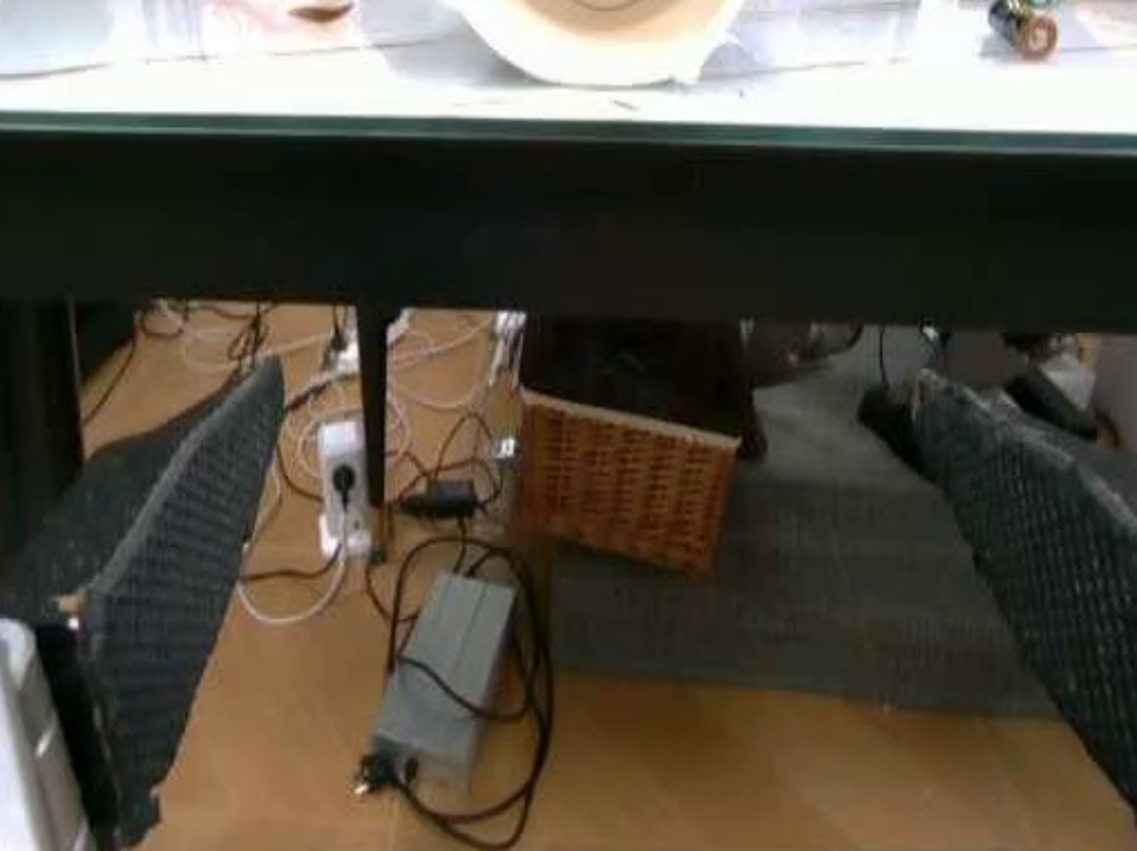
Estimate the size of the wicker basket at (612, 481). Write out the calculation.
Actual size ≈ 28.8 cm
Endpoints: (521, 461), (722, 506)
Size in pixels = √((722 - 521)² + (506 - 461)²) = 206 px
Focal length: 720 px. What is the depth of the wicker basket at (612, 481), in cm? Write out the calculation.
Distance = focal length · actual size / size in pixels = 720 · 28.8 / 206 = 100.7 cm
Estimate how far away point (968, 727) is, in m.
1.02
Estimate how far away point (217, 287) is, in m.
0.22
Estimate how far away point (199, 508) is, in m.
0.09
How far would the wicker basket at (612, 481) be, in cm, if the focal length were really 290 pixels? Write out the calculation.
Distance = focal length · actual size / size in pixels = 290 · 28.8 / 206 = 40.5 cm
